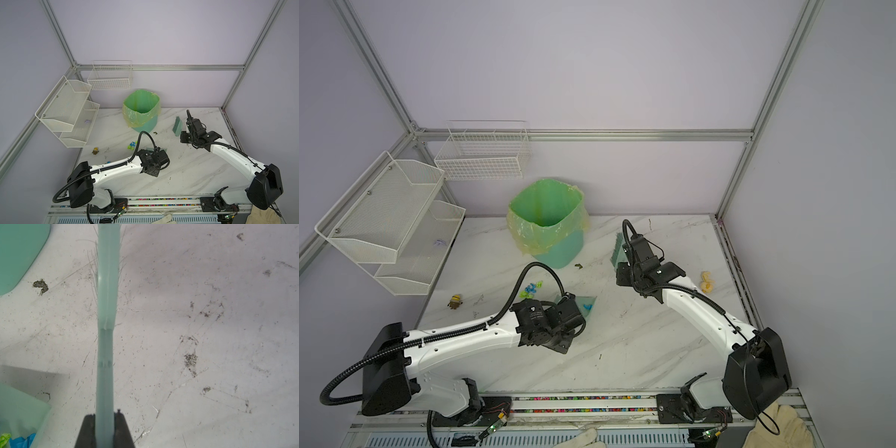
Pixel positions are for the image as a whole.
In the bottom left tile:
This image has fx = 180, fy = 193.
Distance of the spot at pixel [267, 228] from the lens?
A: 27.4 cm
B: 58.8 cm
A
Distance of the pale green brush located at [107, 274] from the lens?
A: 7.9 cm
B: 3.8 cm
A
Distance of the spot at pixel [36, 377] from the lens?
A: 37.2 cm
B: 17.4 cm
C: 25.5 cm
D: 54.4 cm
C
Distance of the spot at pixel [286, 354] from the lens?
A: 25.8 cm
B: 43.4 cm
A
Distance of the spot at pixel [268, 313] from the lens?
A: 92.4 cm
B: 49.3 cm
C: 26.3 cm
C
